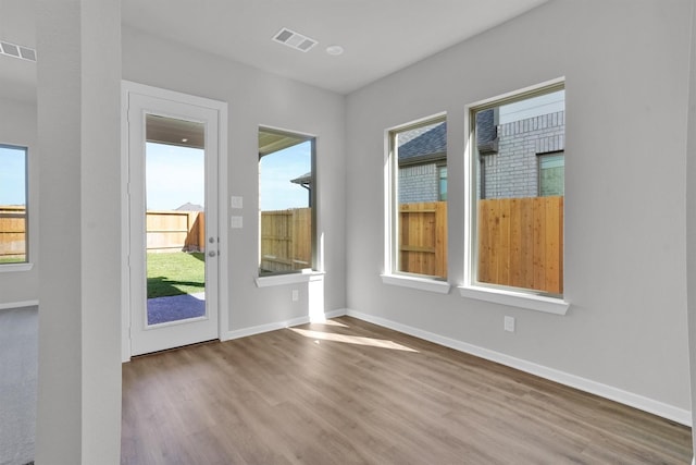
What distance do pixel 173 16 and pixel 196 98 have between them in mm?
687

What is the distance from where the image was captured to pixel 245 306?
3.66 metres

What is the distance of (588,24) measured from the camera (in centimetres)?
243

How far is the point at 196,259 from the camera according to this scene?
3367 mm

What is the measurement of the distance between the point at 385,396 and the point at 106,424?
1827 mm

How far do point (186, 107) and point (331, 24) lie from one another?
153 centimetres

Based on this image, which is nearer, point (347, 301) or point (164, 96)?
point (164, 96)

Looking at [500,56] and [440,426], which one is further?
[500,56]

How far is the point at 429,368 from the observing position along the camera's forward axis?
2848 mm

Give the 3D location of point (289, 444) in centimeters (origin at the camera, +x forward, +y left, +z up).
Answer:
(188, 31, -114)

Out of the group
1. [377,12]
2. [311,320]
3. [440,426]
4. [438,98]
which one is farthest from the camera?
[311,320]

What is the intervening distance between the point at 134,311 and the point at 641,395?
3824mm

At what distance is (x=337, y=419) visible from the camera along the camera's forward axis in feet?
6.92

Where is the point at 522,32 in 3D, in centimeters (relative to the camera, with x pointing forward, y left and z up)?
(279, -139, 159)

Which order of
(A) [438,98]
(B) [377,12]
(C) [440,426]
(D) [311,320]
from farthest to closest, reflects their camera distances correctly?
(D) [311,320]
(A) [438,98]
(B) [377,12]
(C) [440,426]

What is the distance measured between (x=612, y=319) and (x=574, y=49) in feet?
6.26

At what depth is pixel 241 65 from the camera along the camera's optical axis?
363 centimetres

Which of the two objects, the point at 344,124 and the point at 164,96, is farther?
the point at 344,124

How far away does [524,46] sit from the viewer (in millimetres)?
2773

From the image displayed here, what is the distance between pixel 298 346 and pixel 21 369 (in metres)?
2.20

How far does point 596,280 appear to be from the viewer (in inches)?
95.8

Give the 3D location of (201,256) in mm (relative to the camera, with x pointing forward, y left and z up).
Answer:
(3391, 1418, -232)

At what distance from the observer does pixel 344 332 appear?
378 cm
